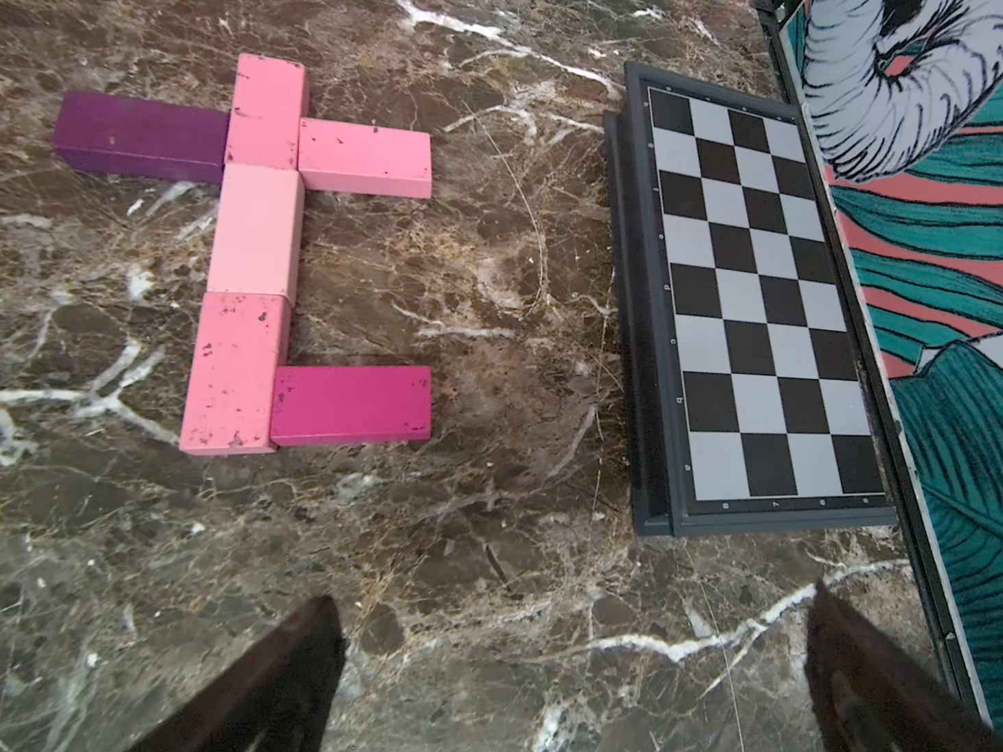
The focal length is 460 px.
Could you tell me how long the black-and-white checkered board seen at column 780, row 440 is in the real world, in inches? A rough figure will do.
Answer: roughly 9 in
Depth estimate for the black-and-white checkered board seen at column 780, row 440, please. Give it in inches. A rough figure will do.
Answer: roughly 9 in
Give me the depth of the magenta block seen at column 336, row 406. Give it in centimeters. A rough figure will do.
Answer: roughly 19 cm
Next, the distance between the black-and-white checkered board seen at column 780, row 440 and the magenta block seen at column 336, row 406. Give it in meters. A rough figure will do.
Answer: roughly 0.20 m
